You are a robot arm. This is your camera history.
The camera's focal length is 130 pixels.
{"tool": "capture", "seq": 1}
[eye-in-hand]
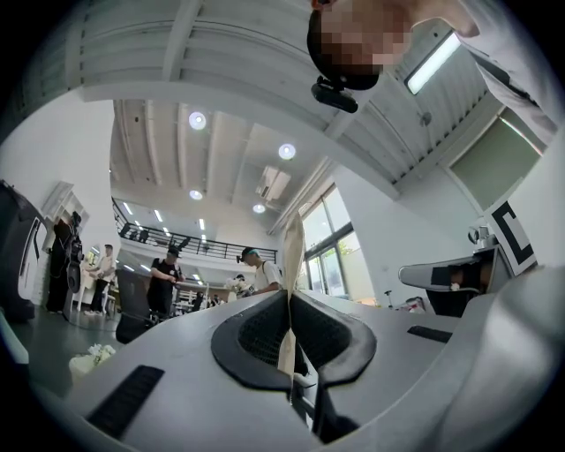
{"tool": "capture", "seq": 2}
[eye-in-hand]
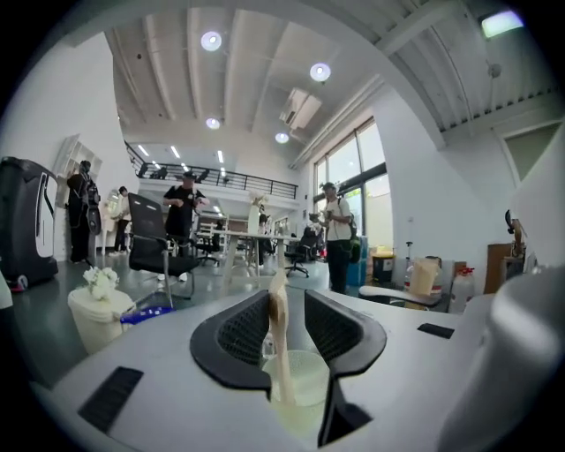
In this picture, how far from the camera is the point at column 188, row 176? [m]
Looks like 1.72m.
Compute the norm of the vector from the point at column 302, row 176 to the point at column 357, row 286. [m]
Roughly 5.23m.
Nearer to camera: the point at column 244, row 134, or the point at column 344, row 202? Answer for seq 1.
The nearer one is the point at column 344, row 202.
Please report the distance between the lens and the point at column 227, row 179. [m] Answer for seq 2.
About 5.58m from the camera.
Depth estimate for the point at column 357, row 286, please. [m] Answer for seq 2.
I'd estimate 2.01m.
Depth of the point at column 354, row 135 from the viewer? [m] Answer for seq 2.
That's 3.57m.
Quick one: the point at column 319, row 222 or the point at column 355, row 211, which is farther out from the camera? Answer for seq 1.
The point at column 319, row 222 is deeper.
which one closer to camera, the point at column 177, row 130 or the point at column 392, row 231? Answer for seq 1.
The point at column 392, row 231 is closest.
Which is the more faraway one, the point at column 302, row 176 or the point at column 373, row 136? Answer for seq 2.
The point at column 302, row 176.
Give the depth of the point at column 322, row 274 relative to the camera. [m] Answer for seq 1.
Looks like 4.04m.
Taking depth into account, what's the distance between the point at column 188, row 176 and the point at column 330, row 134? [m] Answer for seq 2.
roughly 4.61m
